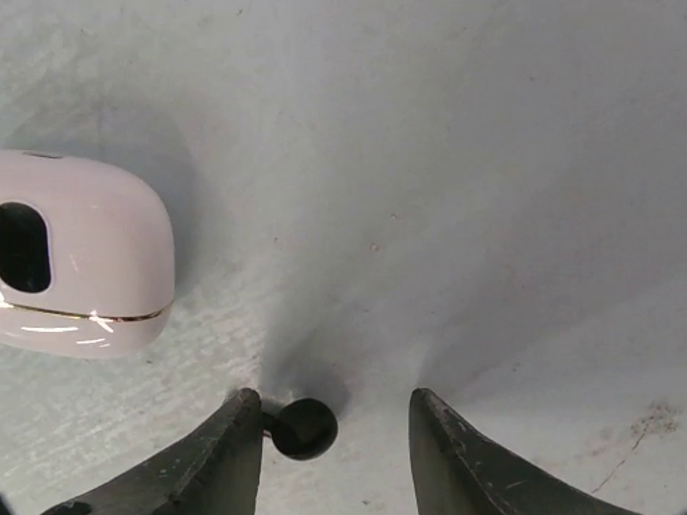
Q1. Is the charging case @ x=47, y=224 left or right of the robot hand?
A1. To center on the charging case, the arm must translate left.

